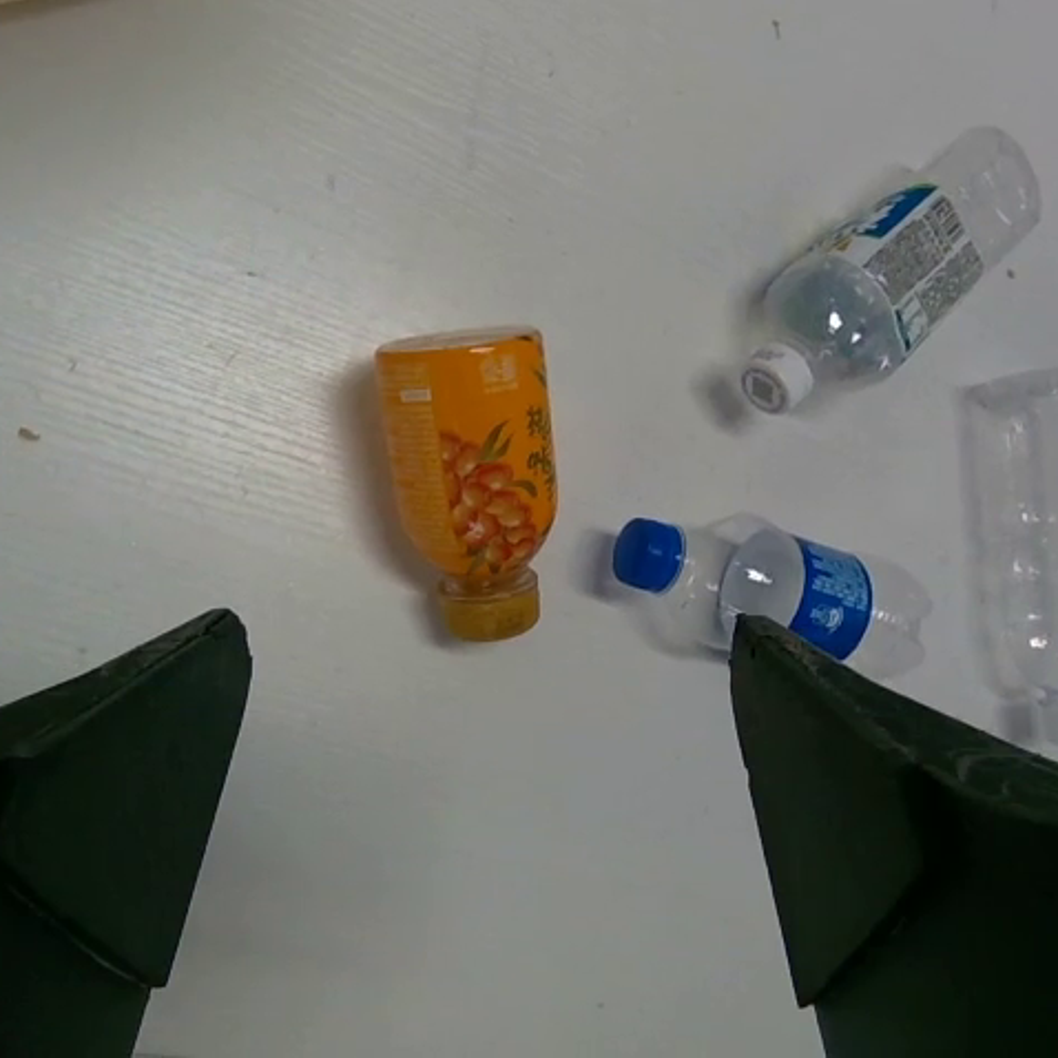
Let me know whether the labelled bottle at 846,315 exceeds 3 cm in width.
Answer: yes
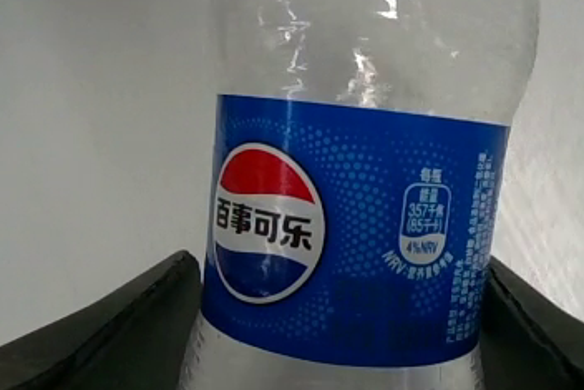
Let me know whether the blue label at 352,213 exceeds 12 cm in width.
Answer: no
